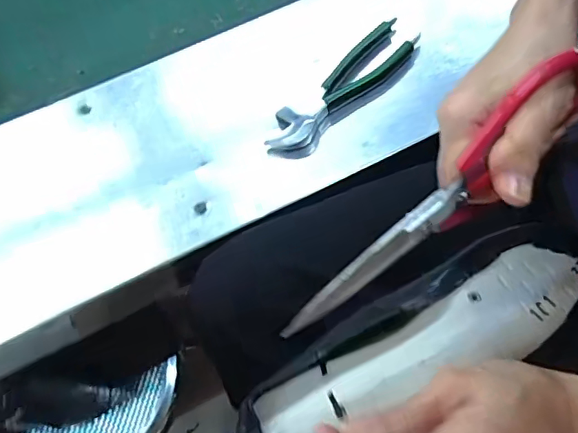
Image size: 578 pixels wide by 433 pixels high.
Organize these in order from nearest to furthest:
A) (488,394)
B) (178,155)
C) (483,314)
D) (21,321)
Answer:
1. (488,394)
2. (483,314)
3. (21,321)
4. (178,155)

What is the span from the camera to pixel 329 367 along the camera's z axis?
0.29 m

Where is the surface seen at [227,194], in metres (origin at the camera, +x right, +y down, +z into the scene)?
(-0.054, -0.021, 0.487)

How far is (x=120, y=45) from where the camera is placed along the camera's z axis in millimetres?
616

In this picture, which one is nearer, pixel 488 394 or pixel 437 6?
pixel 488 394

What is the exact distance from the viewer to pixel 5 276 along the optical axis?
501 mm

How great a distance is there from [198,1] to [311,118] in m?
0.27

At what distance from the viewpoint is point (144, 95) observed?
1.835 ft

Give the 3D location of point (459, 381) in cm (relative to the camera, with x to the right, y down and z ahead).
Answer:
(8.2, 7.9, 23.3)

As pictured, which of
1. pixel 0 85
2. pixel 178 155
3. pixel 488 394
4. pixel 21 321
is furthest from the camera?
pixel 0 85

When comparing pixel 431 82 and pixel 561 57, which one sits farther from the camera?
pixel 431 82

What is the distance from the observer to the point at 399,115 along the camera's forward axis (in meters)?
0.49

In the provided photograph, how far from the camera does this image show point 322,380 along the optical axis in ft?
0.94

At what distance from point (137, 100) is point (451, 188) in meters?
0.41

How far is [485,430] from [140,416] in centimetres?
59.6

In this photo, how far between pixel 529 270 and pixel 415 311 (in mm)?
76

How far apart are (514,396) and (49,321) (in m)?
0.40

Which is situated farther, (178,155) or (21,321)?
(178,155)

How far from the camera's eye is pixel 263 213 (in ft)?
1.55

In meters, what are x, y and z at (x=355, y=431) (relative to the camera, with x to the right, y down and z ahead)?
(0.030, 0.094, 0.220)

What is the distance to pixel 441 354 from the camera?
27.9 centimetres

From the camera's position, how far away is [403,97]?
1.630ft

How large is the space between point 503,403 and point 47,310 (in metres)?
0.40
